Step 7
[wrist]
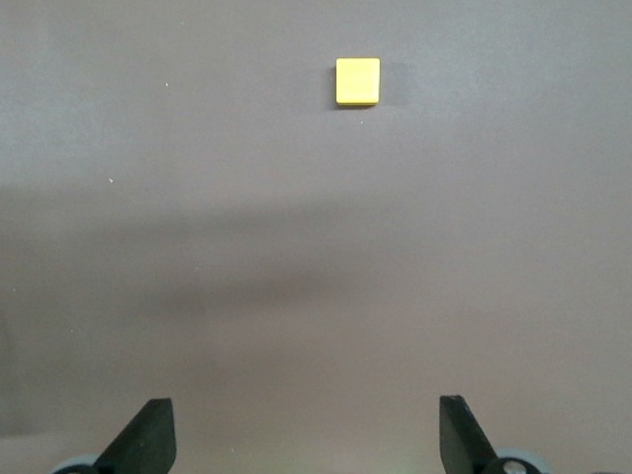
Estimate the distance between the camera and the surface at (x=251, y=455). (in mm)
705 mm
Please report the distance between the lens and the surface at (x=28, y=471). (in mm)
749 mm
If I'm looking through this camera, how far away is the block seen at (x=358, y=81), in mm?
530 mm
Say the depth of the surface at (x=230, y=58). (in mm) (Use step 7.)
575 mm
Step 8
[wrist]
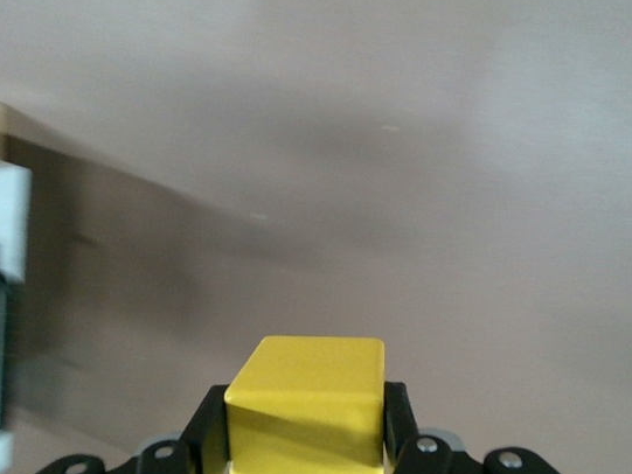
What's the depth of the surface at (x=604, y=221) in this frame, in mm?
356 mm
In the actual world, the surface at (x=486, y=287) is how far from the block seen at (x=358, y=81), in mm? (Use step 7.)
324 mm
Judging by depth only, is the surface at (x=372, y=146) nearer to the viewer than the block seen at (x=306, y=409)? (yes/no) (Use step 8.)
no
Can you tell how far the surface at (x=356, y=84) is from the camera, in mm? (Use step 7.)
532 mm
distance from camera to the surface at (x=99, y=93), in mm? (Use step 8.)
464 mm
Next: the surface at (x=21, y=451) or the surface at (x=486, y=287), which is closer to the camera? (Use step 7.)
the surface at (x=486, y=287)
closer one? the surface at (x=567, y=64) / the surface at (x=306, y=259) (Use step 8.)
the surface at (x=567, y=64)
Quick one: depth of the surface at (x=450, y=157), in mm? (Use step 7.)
577 mm
